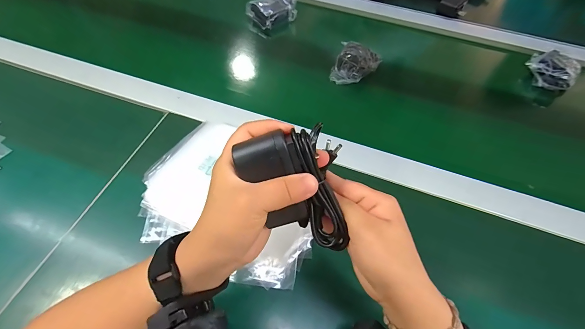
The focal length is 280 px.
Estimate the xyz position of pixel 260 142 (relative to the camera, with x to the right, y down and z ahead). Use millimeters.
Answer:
(-23, -16, 205)

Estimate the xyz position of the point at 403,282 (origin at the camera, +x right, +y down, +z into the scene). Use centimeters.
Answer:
(8.0, 8.5, 20.3)

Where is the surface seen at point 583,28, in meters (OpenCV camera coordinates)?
(0.926, -0.433, 0.894)

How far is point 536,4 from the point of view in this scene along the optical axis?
950mm

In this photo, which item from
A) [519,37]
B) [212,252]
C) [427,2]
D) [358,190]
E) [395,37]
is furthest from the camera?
[395,37]

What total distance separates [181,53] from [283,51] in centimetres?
58.3

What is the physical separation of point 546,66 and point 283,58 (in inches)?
37.97

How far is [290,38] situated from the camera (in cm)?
124.4

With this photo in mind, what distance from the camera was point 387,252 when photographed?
20.2cm

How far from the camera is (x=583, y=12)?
0.876 meters

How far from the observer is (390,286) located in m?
0.203

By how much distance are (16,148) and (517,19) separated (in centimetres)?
143.5

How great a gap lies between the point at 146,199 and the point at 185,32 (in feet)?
4.263

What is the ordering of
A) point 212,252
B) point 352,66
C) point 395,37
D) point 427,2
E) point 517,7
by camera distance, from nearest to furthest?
1. point 212,252
2. point 352,66
3. point 427,2
4. point 517,7
5. point 395,37

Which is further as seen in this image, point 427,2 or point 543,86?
point 427,2

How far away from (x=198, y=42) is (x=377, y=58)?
119.3 centimetres

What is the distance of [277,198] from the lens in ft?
0.638

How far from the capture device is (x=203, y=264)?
0.203 m

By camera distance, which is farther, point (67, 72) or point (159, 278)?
point (67, 72)

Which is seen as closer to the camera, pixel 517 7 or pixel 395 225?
pixel 395 225

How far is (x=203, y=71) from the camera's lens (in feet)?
5.153

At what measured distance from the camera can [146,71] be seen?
4.877 feet

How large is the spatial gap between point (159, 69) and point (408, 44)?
125.6 centimetres
